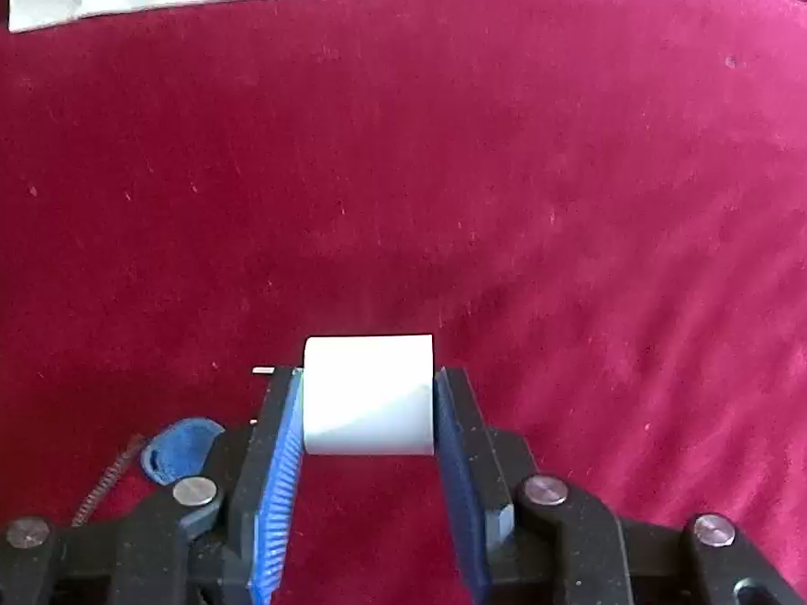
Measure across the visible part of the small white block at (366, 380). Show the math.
Actual span ≈ 2.6 cm
Edge pixels: (366, 336), (368, 454)
Apparent span = √((368 − 366)² + (454 − 336)²) = 118 px
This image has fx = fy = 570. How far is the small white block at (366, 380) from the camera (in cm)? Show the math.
Depth = focal length × actual span / apparent span = 570 × 2.6 / 118 = 12.6 cm
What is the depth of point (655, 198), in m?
0.217
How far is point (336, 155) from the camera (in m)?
0.233
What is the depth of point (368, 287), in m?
0.202
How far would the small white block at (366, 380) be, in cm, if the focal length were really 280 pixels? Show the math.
Depth = focal length × actual span / apparent span = 280 × 2.6 / 118 = 6.2 cm
